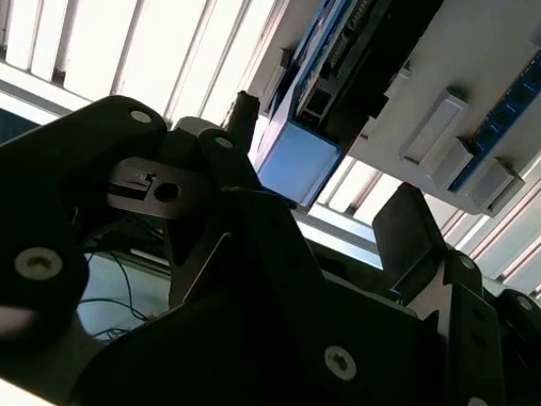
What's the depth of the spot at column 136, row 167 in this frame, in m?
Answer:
Approx. 0.098 metres.
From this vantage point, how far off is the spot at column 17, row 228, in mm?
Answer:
Approx. 66 millimetres.
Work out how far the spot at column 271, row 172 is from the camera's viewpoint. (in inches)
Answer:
Approx. 5.8 inches.
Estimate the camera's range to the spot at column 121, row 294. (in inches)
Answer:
Approx. 54.9 inches.
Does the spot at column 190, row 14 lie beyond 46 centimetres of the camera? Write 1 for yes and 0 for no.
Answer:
0
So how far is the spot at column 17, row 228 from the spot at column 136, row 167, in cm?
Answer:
Approx. 3.5 centimetres.
